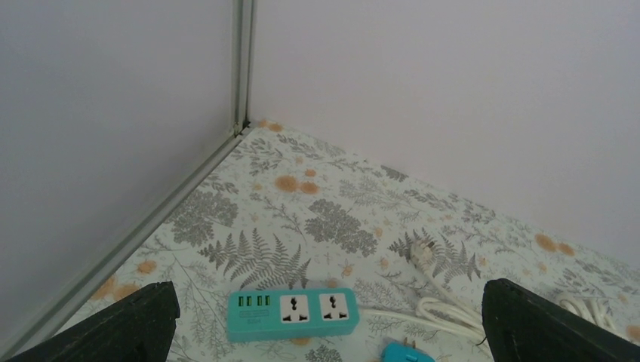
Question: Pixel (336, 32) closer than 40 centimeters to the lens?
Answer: No

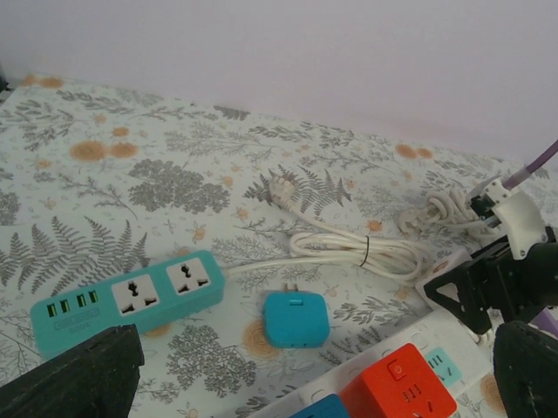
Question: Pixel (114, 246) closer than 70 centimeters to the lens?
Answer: Yes

